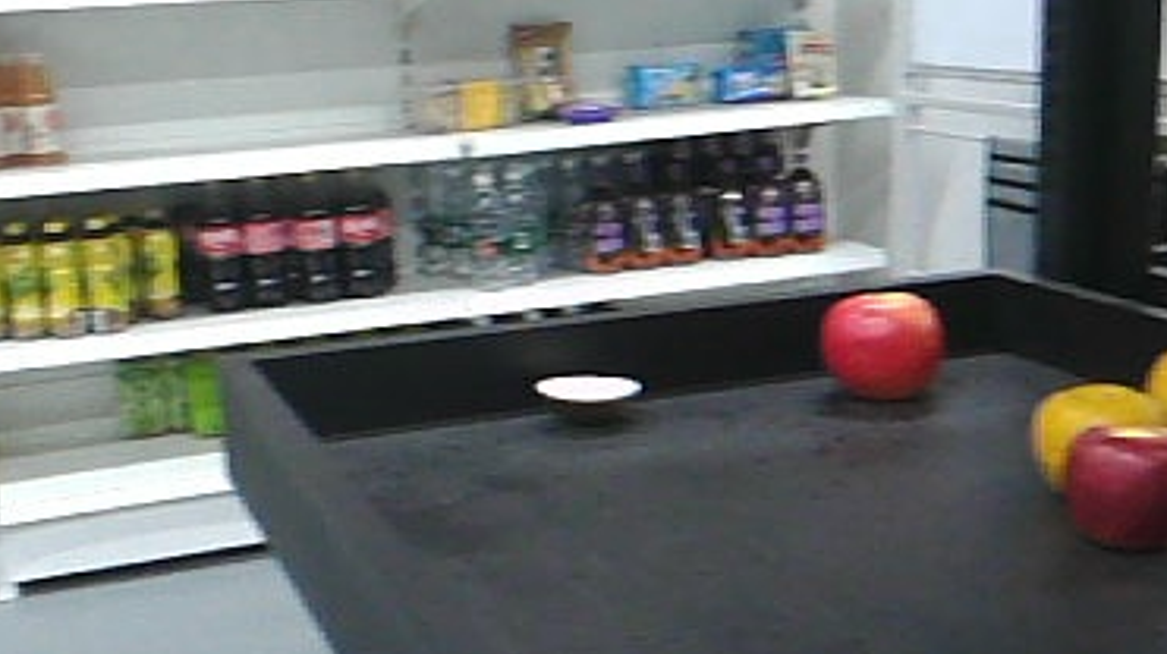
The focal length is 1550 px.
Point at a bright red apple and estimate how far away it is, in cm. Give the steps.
Location: (1133, 479)
Endpoints: (1133, 429), (1133, 548)
Apparent span = 548 - 429 = 119 px
Real span ≈ 7.2 cm
Depth = focal length · real span / apparent span = 1550 · 7.2 / 119 = 93.8 cm
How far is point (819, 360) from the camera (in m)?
1.368
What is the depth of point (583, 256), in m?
3.109
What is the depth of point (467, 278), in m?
3.125
